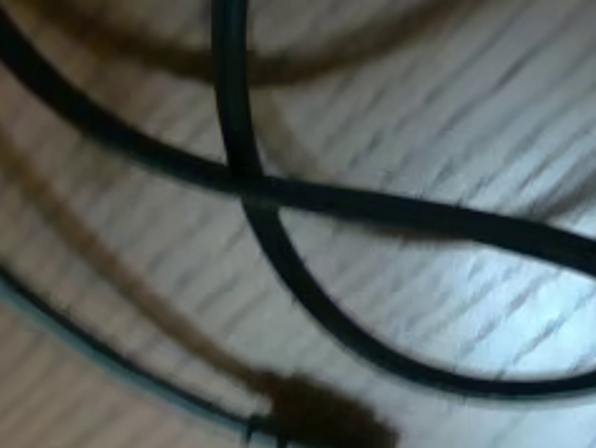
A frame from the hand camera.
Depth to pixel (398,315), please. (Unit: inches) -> Depth: 5.6 inches.
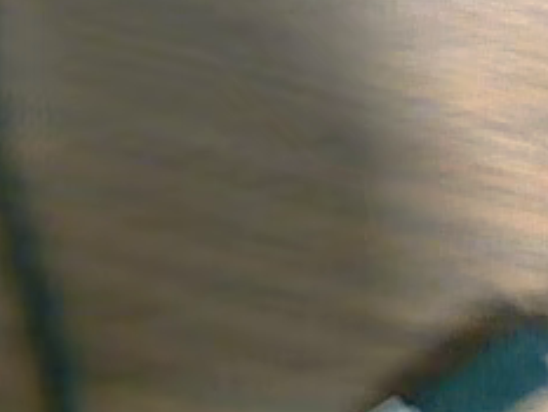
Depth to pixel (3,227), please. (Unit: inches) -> Depth: 5.1 inches.
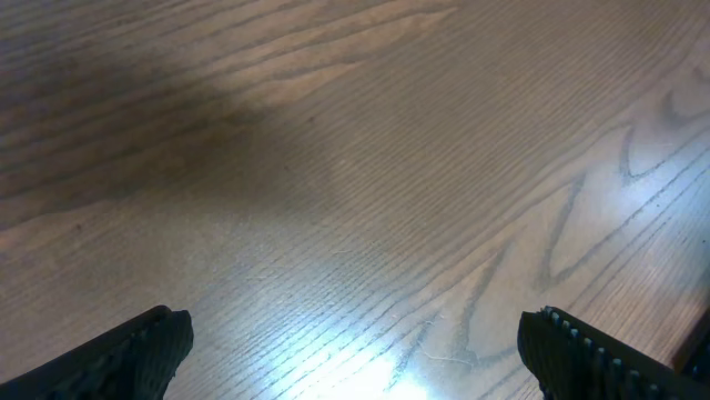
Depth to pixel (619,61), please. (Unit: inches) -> Depth: 14.1 inches.
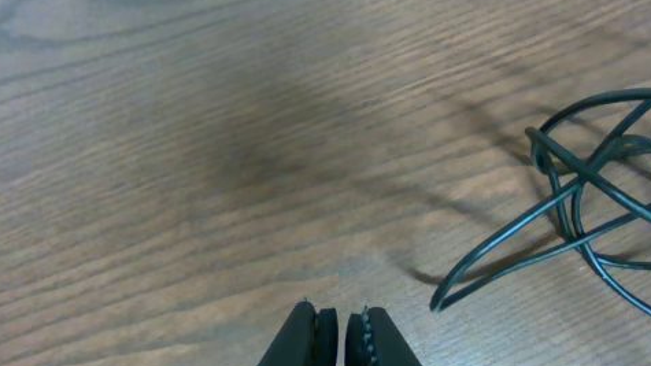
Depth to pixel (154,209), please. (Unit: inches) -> Depth: 10.8 inches.
